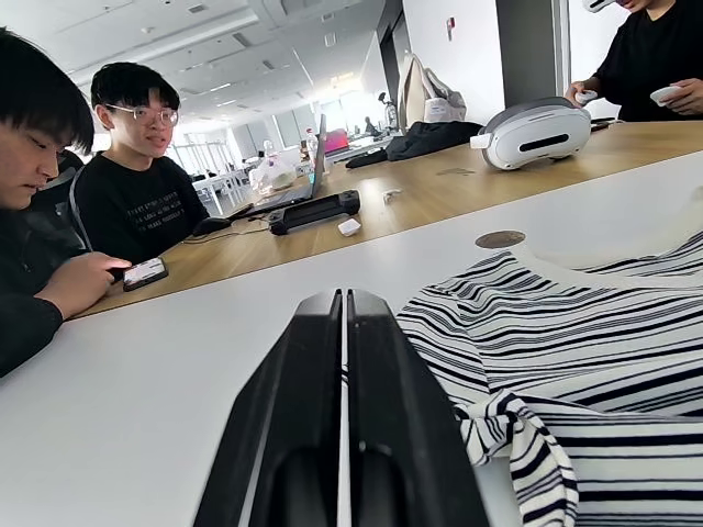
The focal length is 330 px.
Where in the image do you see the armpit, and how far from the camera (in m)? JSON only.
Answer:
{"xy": [512, 423], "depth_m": 0.148}

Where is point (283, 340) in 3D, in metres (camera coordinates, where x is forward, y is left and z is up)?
(0.069, 0.015, -0.012)

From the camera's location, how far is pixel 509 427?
0.484 ft

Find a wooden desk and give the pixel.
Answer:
[439,188]

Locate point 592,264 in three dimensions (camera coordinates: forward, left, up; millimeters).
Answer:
(275, -196, 16)

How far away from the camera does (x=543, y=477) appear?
0.125 metres

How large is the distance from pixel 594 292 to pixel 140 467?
1.063ft

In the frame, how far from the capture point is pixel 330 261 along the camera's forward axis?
45.8 cm

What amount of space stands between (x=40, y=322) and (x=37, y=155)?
252 mm

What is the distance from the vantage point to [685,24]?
91.0cm

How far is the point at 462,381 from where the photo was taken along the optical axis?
0.180 meters

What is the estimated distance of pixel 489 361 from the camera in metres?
0.197

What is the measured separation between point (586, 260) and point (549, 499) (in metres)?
0.229

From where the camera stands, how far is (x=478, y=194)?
1.928ft

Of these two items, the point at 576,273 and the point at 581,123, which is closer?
the point at 576,273

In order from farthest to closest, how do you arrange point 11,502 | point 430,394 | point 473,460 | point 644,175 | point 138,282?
1. point 138,282
2. point 644,175
3. point 11,502
4. point 473,460
5. point 430,394

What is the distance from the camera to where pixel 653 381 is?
0.164m

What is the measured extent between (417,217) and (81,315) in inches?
22.88

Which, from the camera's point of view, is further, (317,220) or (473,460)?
(317,220)
